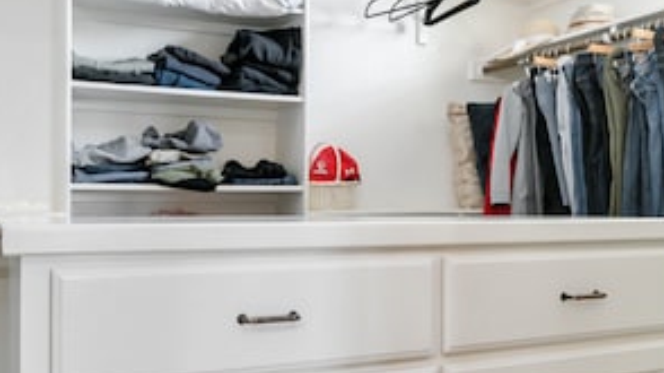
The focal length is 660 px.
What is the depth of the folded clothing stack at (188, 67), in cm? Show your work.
Endpoints: (153, 67), (228, 72)
True size ≈ 24.9 cm
Size in pixels = √((228 − 153)² + (72 − 67)²) = 75 px
Depth = focal length × true size ÷ size in pixels = 660 × 24.9 ÷ 75 = 219.1 cm
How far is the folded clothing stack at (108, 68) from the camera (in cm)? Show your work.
Endpoints: (71, 68), (155, 72)
True size ≈ 26.5 cm
Size in pixels = √((155 − 71)² + (72 − 68)²) = 84 px
Depth = focal length × true size ÷ size in pixels = 660 × 26.5 ÷ 84 = 208.2 cm
